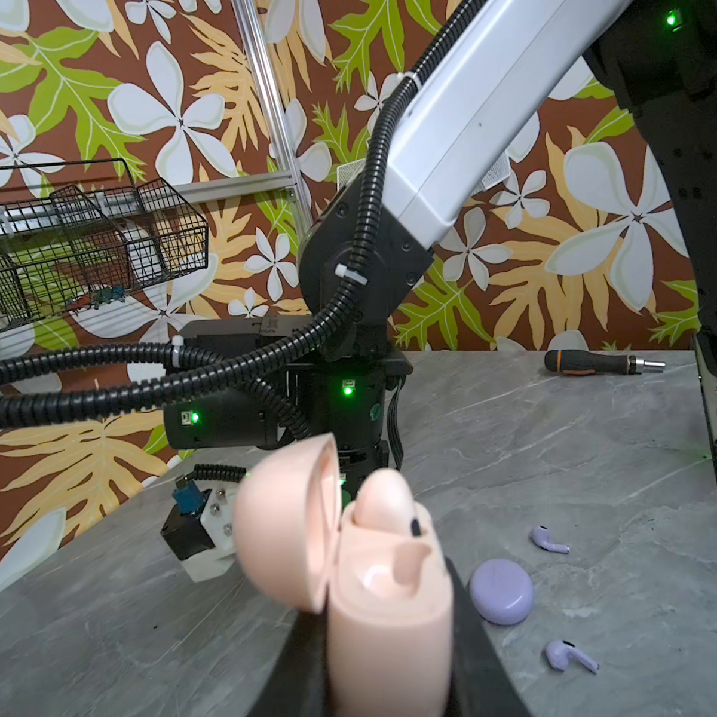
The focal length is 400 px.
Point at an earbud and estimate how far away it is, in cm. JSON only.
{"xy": [375, 496], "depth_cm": 8.2}
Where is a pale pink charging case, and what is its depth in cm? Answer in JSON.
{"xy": [311, 558], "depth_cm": 6.8}
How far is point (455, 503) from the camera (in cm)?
43.7
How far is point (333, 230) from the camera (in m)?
0.206
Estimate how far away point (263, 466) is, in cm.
7.6
